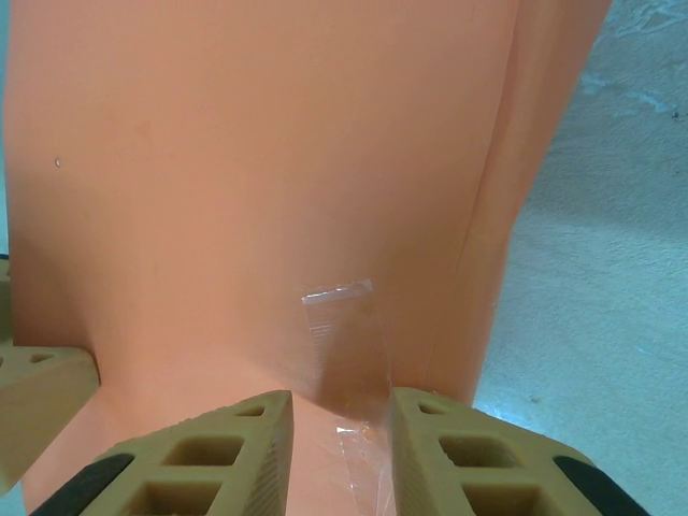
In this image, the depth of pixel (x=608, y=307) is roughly 0.134m.
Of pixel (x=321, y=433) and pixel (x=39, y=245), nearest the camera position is pixel (x=321, y=433).
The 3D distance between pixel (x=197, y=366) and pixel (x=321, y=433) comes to 0.041m.
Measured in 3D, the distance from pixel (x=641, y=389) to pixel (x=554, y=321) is 0.033m.
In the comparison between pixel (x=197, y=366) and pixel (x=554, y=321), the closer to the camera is pixel (x=197, y=366).
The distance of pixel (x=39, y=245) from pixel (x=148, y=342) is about 0.050m.
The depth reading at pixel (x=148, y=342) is 0.127m.
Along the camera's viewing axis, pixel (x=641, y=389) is 0.135m out.
